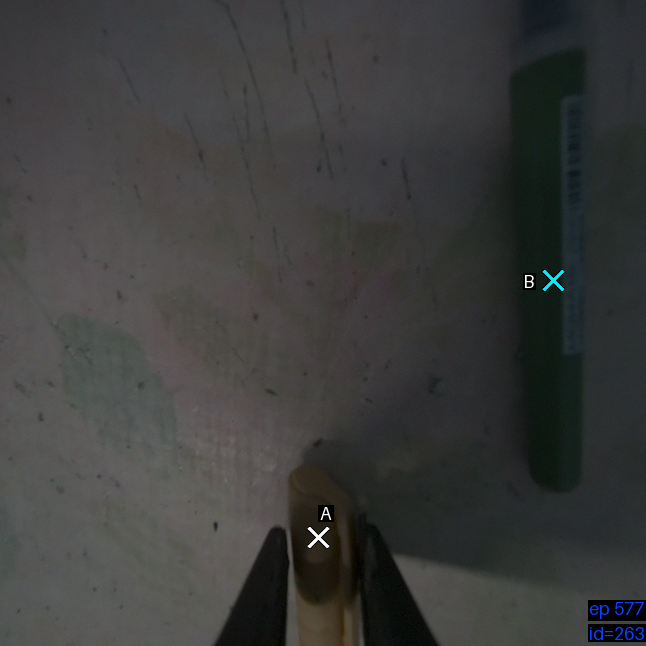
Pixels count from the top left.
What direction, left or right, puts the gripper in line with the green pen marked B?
Looks like right.

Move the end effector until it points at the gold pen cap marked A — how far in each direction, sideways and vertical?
Just 0.1 cm to the right and 0.5 cm up.

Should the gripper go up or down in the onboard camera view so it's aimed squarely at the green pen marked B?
Should be up.

